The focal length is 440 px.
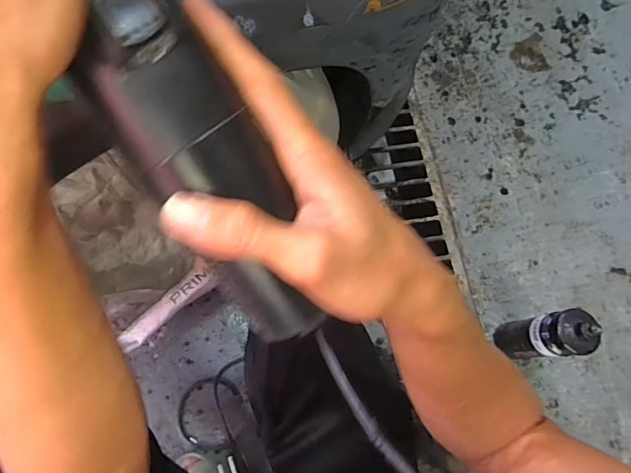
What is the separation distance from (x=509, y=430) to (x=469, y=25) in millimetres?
1242

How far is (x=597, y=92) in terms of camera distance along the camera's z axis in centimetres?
126.3

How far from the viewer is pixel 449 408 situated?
0.320 meters

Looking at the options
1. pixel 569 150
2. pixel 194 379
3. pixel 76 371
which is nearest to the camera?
pixel 76 371

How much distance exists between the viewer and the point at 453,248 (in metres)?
1.073

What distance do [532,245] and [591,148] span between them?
0.336 meters

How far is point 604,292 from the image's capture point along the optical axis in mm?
1095

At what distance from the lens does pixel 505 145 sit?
1.181m

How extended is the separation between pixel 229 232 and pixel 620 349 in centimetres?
117.0

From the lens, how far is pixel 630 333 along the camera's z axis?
105.9 cm

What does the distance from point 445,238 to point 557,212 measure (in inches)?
12.10

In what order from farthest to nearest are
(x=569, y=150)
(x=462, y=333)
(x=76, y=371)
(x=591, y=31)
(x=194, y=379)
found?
1. (x=591, y=31)
2. (x=569, y=150)
3. (x=194, y=379)
4. (x=462, y=333)
5. (x=76, y=371)

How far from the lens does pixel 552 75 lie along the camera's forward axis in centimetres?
126.3

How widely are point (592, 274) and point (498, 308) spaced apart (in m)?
0.269

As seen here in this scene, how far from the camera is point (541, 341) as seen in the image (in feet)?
2.769

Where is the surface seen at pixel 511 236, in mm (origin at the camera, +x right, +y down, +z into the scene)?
(482, -1, 1104)

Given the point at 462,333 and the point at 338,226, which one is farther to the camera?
the point at 462,333

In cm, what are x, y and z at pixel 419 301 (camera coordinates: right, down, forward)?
(5.1, 3.2, 21.9)

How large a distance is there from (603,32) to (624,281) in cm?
74.8

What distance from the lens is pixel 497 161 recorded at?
116.1 cm

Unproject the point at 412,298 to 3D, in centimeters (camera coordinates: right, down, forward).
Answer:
(4.7, 3.0, 21.6)

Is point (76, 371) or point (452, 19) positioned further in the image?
point (452, 19)

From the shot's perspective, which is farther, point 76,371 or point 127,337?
point 127,337
